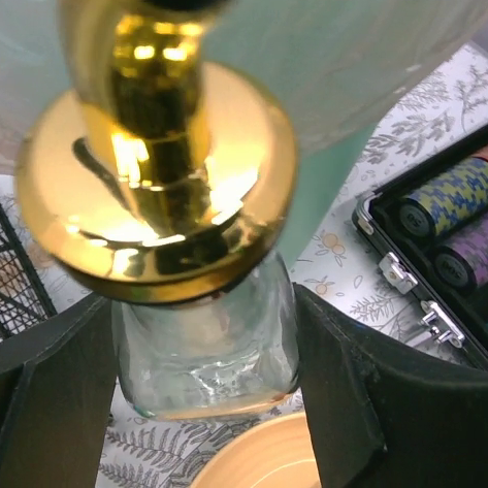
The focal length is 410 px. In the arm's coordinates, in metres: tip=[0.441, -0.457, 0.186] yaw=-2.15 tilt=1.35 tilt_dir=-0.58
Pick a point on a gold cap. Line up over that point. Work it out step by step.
Gold cap: pixel (156, 170)
Going straight down, the gripper lands at: (207, 293)
Error right in the image: about -0.008 m
Error up in the image: about -0.002 m
Image right, in the arm's axes = (cos(yaw), sin(yaw)) = (cos(-2.15), sin(-2.15)) = (-0.547, -0.837)
Image up, in the arm's axes = (-sin(yaw), cos(yaw)) = (0.837, -0.547)
Move = error right * image right + error up * image up = -0.008 * (-0.547, -0.837) + (-0.002) * (0.837, -0.547) = (0.003, 0.008) m
New position = tip + move = (0.441, -0.457) + (0.003, 0.008) = (0.444, -0.449) m
Length of the move = sqrt(0.003^2 + 0.008^2) = 0.009 m
Lined up already (within 0.02 m)? 0.009 < 0.02, so yes
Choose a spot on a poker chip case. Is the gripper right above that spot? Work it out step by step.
Poker chip case: pixel (457, 227)
Going straight down, the gripper lands at: (207, 293)
Error right in the image: about 0.178 m
Error up in the image: about 0.093 m
Image right, in the arm's axes = (cos(yaw), sin(yaw)) = (cos(-2.15), sin(-2.15)) = (-0.547, -0.837)
Image up, in the arm's axes = (-sin(yaw), cos(yaw)) = (0.837, -0.547)
Move = error right * image right + error up * image up = 0.178 * (-0.547, -0.837) + 0.093 * (0.837, -0.547) = (-0.020, -0.200) m
New position = tip + move = (0.441, -0.457) + (-0.020, -0.200) = (0.421, -0.657) m
Length of the move = sqrt((-0.020)^2 + (-0.200)^2) = 0.201 m
Lined up (within 0.02 m)? 0.201 >= 0.02, so no
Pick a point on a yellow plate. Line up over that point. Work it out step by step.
Yellow plate: pixel (271, 456)
Going straight down, the gripper lands at: (207, 293)
Error right in the image: about 0.038 m
Error up in the image: about -0.055 m
Image right, in the arm's axes = (cos(yaw), sin(yaw)) = (cos(-2.15), sin(-2.15)) = (-0.547, -0.837)
Image up, in the arm's axes = (-sin(yaw), cos(yaw)) = (0.837, -0.547)
Move = error right * image right + error up * image up = 0.038 * (-0.547, -0.837) + (-0.055) * (0.837, -0.547) = (-0.067, -0.002) m
New position = tip + move = (0.441, -0.457) + (-0.067, -0.002) = (0.374, -0.459) m
Length of the move = sqrt((-0.067)^2 + (-0.002)^2) = 0.067 m
Lined up already (within 0.02 m)? 0.067 >= 0.02, so no
